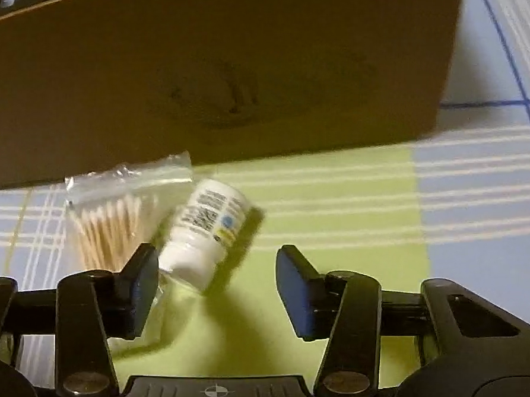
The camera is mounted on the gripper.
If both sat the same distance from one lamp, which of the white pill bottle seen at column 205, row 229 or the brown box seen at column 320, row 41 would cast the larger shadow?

The brown box

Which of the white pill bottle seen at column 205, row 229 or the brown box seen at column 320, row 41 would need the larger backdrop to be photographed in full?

The brown box

